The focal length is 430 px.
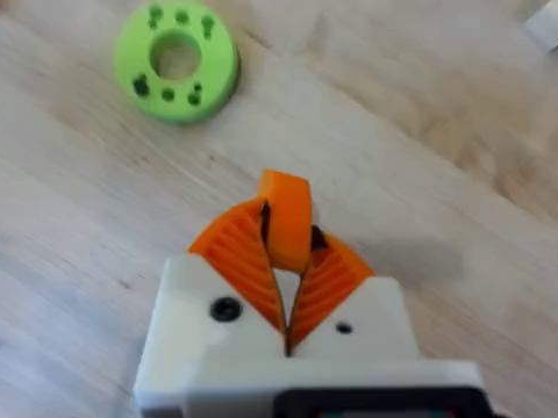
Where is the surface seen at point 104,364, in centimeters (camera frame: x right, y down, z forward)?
(-12.7, 11.3, 31.1)

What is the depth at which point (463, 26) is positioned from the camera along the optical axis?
0.34 m

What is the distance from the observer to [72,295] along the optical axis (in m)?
0.31

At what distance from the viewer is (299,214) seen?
189 mm

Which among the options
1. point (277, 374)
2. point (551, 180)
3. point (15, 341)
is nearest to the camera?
point (277, 374)

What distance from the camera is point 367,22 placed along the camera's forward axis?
0.33 m

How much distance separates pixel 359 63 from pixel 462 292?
0.19 meters

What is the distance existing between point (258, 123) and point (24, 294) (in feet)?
0.70

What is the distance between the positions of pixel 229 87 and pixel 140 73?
0.211ft

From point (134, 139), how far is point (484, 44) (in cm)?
28.6

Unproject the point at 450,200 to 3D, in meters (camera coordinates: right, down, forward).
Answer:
(0.133, -0.007, 0.329)

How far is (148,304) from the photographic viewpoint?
12.39 inches

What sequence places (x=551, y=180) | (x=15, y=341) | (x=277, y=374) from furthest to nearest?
(x=551, y=180) > (x=15, y=341) > (x=277, y=374)

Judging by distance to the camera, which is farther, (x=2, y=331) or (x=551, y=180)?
(x=551, y=180)

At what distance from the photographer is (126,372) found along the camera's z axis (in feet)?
1.02

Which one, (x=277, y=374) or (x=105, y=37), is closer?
(x=277, y=374)

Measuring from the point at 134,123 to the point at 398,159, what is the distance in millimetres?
204

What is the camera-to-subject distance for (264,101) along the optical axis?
328mm

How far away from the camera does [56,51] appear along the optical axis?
32.3cm

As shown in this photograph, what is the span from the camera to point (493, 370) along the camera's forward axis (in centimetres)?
32.0

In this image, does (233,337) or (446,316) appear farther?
(446,316)

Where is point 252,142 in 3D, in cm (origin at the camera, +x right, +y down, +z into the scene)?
(-2.0, -5.1, 32.5)

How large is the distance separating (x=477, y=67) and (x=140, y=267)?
305 mm
